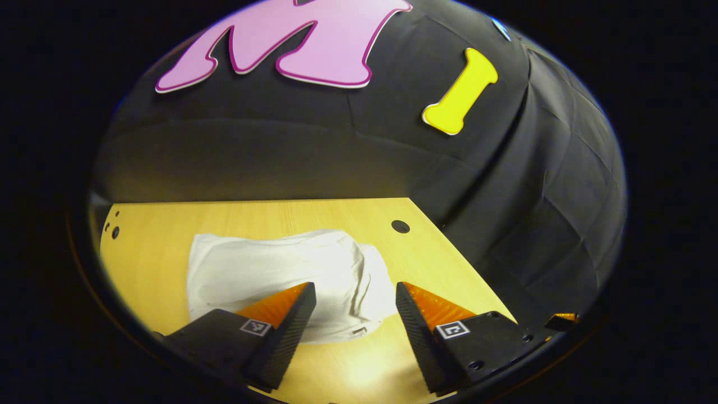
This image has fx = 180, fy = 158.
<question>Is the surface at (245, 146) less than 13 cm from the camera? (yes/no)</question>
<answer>No</answer>
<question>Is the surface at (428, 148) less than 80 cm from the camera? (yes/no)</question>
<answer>Yes</answer>
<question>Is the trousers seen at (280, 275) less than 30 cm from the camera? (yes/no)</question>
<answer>Yes</answer>
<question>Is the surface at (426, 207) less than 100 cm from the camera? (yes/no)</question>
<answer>Yes</answer>
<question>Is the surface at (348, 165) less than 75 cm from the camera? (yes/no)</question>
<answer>Yes</answer>
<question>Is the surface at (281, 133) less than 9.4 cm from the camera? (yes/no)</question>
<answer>No</answer>
